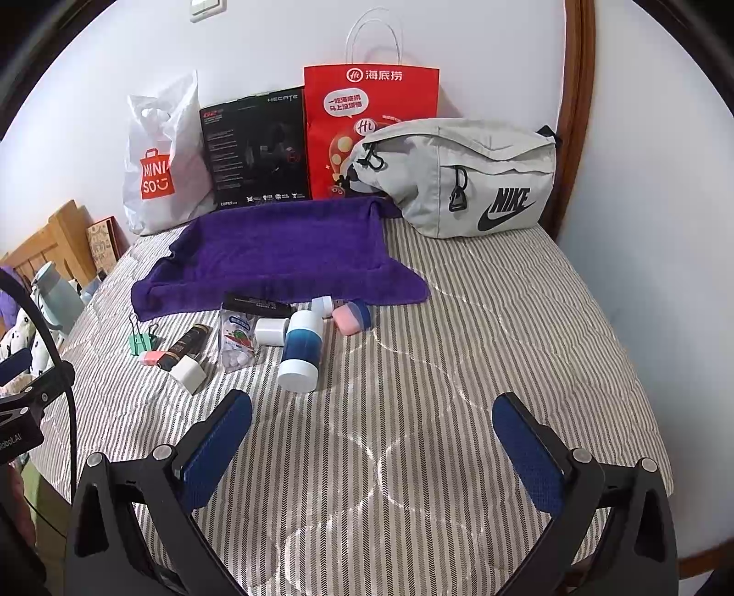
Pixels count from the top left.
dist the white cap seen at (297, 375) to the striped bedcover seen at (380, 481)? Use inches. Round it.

~4 inches

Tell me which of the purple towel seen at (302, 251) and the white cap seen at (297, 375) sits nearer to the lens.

the white cap

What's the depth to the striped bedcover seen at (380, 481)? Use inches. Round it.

~8 inches

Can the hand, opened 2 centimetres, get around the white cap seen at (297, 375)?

no

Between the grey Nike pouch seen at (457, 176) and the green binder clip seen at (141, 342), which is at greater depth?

the grey Nike pouch

